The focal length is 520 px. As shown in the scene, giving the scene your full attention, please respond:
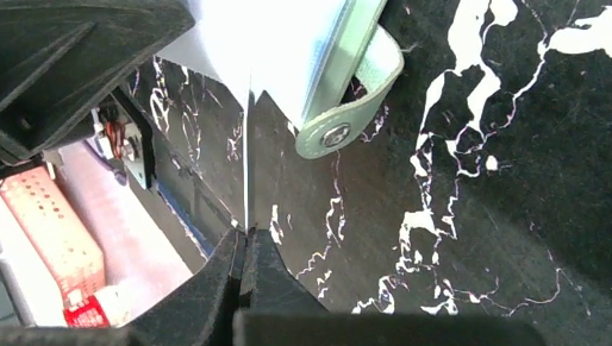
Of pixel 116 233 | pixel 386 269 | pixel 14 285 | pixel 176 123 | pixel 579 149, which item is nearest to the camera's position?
pixel 579 149

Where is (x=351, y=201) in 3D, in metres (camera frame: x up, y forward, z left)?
(-0.012, 0.212, -0.018)

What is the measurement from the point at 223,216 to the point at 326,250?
0.366 ft

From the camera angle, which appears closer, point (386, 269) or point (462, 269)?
point (462, 269)

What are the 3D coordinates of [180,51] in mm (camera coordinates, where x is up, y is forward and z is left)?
(49, 205, 51)

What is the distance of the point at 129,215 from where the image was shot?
53.9 cm

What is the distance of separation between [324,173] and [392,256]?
0.147ft

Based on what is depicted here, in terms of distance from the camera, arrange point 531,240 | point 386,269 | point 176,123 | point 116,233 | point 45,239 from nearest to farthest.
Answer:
point 531,240, point 386,269, point 176,123, point 116,233, point 45,239

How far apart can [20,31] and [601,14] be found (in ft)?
0.542

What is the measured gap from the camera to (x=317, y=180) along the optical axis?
0.227m

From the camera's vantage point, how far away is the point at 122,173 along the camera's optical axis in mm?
501

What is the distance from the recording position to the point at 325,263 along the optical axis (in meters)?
0.246

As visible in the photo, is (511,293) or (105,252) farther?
(105,252)

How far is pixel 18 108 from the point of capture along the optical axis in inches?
7.06

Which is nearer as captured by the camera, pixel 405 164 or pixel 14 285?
pixel 405 164

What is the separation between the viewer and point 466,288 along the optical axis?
17.8 centimetres

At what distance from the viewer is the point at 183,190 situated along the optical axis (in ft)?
1.238

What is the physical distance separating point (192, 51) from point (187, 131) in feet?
0.431

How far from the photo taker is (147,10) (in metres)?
0.179

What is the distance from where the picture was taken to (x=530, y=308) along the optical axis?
160mm

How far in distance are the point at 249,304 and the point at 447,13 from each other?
0.331 ft

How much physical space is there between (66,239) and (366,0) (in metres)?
0.730

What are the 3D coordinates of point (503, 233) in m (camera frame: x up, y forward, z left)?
(-0.018, 0.157, -0.058)
